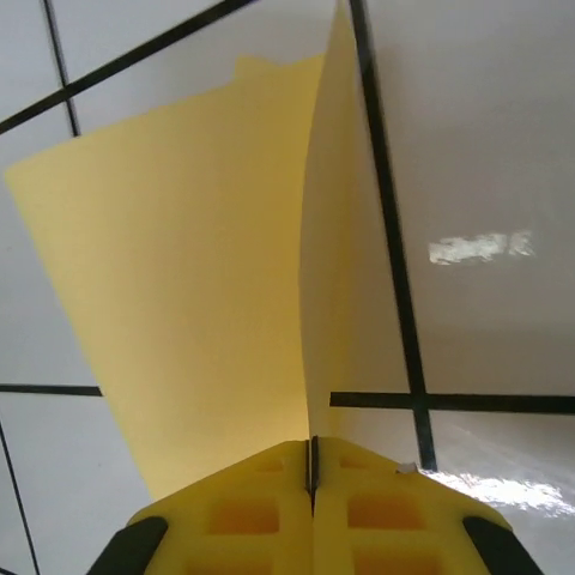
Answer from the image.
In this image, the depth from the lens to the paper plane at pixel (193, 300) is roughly 0.135 m.
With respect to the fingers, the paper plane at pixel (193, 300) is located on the left.
